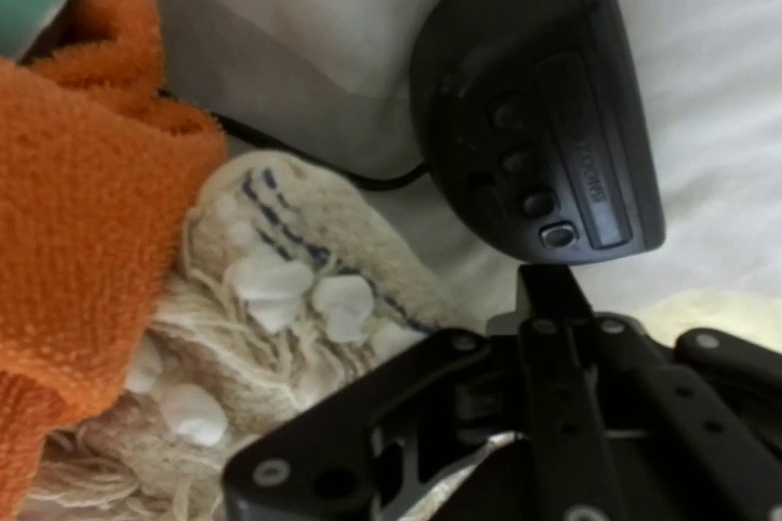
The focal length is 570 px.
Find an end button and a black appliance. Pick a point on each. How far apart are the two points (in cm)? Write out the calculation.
End button: pixel (559, 235), depth ≈ 17.4 cm
Black appliance: pixel (526, 105), depth ≈ 14.7 cm
Gap in the image plane ≈ 3.6 cm
Depth gap = 17.4 − 14.7 = 2.7 cm
Distance = √(gap in the image plane² + depth gap²) = √(3.6² + 2.7²) = 4.5 cm
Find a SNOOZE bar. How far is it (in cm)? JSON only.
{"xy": [592, 168], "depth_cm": 15.8}
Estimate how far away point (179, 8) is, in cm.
15.1
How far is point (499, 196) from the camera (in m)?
0.165
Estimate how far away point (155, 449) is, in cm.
12.8
